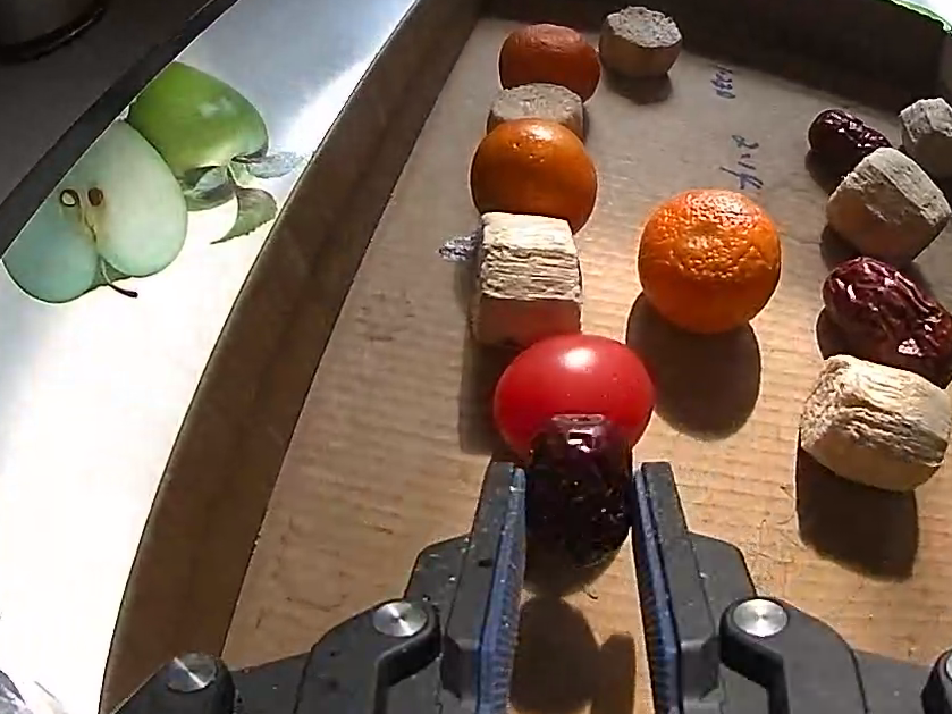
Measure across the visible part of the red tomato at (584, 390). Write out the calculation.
True size ~ 3.2 cm
Edges: (493, 403), (651, 382)
Size in pixels = sqrt((651 - 493)**2 + (403 - 382)**2) = 159 px
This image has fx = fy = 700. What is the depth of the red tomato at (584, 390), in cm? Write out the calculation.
Depth = focal length * true size / size in pixels = 700 * 3.2 / 159 = 14.1 cm
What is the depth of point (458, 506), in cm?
14.1
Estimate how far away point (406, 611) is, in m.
0.079
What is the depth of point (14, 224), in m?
0.145
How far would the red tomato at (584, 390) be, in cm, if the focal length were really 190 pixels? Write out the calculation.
Depth = focal length * true size / size in pixels = 190 * 3.2 / 159 = 3.8 cm
